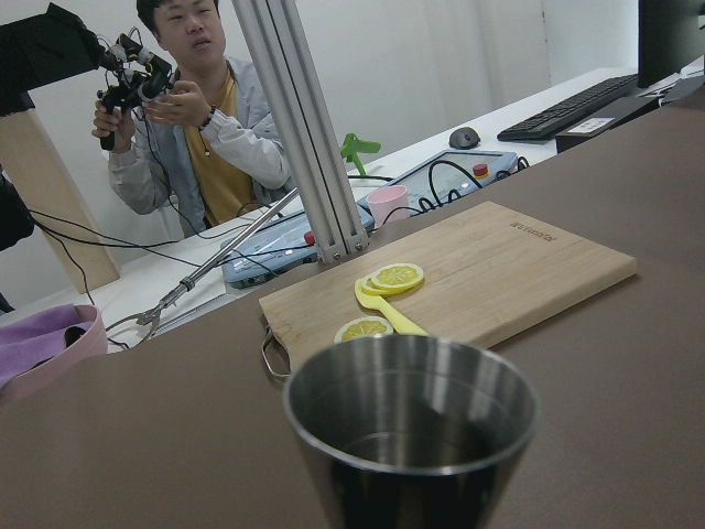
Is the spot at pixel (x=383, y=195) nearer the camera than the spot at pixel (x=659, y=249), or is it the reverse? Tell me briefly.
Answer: I'd say the spot at pixel (x=659, y=249).
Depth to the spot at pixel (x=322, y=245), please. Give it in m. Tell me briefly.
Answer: Approximately 0.665 metres.
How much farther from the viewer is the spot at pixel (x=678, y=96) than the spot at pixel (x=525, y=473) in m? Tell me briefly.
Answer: The spot at pixel (x=678, y=96) is 0.694 metres farther back.
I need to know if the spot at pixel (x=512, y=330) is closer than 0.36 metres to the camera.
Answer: nope
